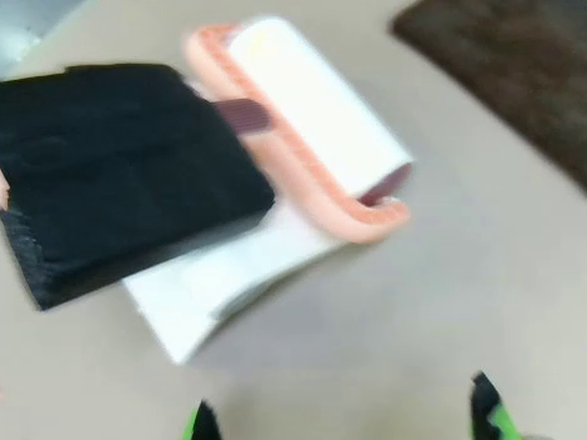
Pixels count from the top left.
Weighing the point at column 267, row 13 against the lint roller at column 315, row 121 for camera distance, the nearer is the lint roller at column 315, row 121.
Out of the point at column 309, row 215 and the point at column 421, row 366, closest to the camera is the point at column 309, row 215.
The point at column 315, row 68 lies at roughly 20.3 cm from the camera.
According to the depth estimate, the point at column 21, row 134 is 11.3 cm from the camera.
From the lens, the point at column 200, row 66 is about 20.3 cm away.
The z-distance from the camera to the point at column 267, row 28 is 20.8 cm.
